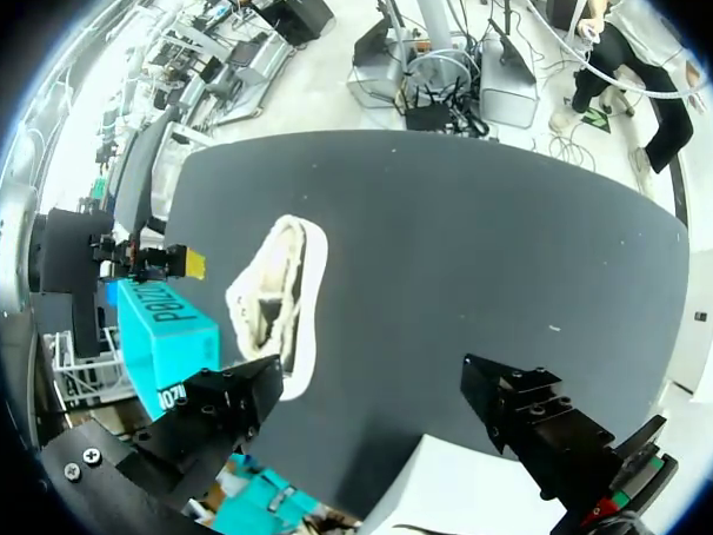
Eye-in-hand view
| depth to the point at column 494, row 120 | 31.1 in |
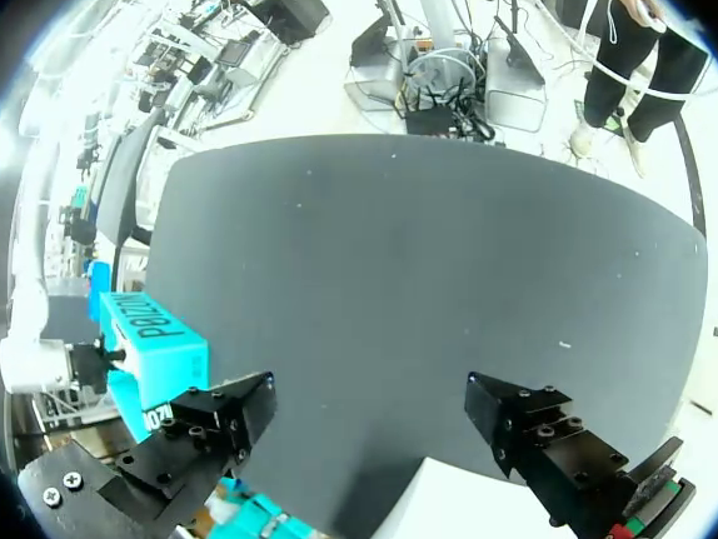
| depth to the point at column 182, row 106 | 83.4 in |
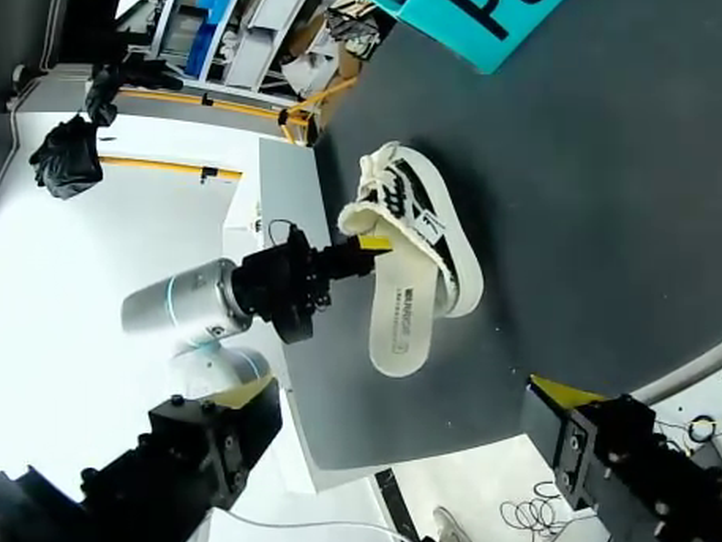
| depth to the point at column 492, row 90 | 13.4 in |
